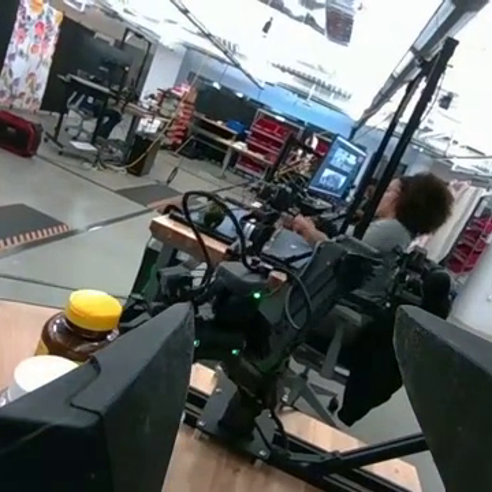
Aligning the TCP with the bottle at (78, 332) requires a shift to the left.
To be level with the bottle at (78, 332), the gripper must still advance 23.8 cm.
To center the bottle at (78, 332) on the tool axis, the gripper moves 17.1 cm left and 14.3 cm down.
